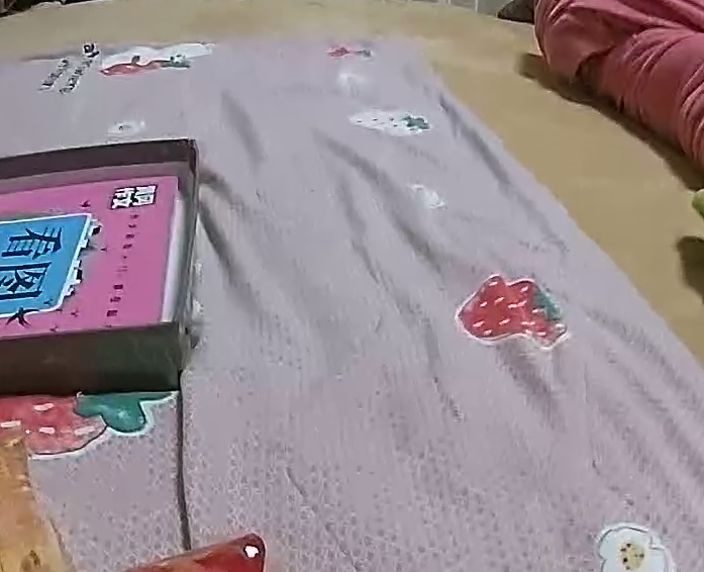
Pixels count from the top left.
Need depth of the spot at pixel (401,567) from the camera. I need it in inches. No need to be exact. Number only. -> 8
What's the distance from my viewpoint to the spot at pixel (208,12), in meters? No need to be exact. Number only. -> 1.19
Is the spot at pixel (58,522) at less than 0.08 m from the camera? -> No
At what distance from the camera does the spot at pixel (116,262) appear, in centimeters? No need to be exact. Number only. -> 35
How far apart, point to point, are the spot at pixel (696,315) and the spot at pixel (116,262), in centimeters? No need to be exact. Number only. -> 38
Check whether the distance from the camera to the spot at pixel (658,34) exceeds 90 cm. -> No
